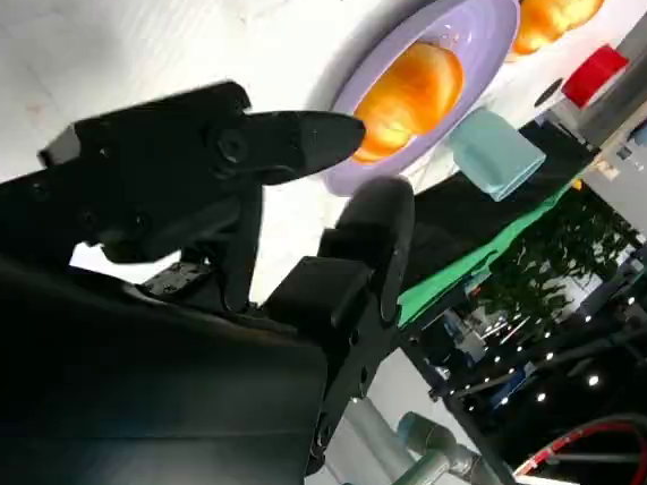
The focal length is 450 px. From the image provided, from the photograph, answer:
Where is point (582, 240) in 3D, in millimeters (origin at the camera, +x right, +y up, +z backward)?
(2231, 14, -3734)

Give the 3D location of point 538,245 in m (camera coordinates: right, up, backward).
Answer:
(1.921, -0.026, -3.897)

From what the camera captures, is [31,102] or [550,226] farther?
[550,226]

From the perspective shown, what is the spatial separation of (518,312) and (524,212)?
3460mm

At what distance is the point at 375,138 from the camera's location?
32.1cm

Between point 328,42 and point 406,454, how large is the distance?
68.89 inches

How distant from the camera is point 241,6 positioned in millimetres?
201

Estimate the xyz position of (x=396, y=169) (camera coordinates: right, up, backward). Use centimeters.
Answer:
(7.2, 7.2, -43.7)

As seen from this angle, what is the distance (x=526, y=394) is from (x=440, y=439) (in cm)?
456.5

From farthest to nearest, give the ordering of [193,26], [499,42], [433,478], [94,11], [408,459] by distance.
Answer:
[408,459], [433,478], [499,42], [193,26], [94,11]

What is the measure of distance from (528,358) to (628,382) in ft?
3.119

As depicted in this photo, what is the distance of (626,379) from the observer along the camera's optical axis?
440.4cm

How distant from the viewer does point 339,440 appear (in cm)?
175.8

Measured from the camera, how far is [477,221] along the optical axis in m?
1.003

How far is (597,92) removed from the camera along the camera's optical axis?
2.277 feet

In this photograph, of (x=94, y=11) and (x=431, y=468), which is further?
(x=431, y=468)

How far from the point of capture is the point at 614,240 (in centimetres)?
365.9

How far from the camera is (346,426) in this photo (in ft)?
5.785

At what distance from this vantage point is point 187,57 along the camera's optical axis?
20.5cm

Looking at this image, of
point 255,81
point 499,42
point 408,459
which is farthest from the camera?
point 408,459

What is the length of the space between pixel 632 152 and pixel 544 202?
1290 mm

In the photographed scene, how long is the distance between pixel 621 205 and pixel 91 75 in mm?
2557
